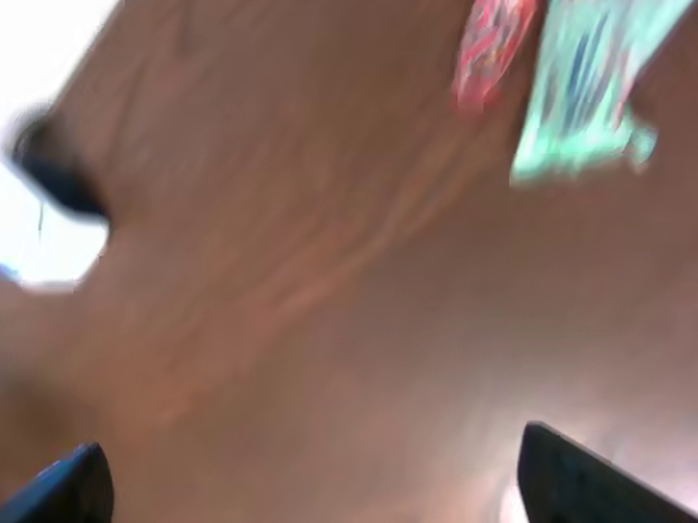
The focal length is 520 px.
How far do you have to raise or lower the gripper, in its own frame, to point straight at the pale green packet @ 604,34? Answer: 80 millimeters up
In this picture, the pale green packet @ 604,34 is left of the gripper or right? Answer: right
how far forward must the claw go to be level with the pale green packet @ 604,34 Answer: about 240 millimeters
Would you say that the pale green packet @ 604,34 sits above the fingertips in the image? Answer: yes
